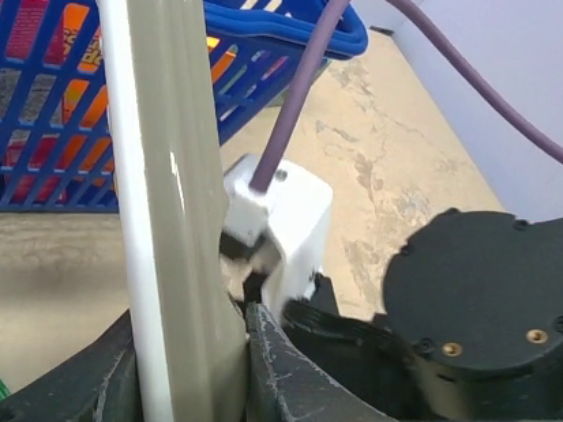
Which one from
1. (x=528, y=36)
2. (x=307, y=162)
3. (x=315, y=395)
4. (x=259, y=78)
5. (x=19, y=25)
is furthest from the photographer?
(x=528, y=36)

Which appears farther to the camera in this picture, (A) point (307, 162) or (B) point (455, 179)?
(B) point (455, 179)

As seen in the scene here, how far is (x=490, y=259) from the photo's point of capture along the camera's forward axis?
0.166 m

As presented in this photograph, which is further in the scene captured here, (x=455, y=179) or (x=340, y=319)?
(x=455, y=179)

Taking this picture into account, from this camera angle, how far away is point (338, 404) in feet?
0.257

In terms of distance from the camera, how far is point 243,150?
0.519 m

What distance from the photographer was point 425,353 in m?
0.158

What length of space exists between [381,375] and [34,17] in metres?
0.209

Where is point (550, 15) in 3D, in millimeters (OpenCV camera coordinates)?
(388, -284, 812)

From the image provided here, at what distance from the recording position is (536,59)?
82.3 centimetres

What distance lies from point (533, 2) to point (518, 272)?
0.807m

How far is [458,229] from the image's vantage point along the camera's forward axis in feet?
0.576

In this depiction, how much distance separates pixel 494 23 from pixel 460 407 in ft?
2.744

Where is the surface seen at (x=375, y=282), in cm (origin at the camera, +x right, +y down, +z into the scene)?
(9.0, 7.0, 52.6)

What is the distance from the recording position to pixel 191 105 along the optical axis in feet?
0.346

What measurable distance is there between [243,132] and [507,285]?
0.403 meters

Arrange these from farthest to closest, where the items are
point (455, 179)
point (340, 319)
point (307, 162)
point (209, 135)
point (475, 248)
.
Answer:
point (455, 179) > point (307, 162) > point (340, 319) > point (475, 248) > point (209, 135)

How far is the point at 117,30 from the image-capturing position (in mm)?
100

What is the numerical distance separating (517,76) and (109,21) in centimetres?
85.5

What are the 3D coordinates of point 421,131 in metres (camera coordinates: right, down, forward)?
(0.203, -0.116, 0.799)

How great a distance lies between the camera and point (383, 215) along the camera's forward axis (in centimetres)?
60.4

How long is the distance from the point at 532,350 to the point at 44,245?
0.955 ft
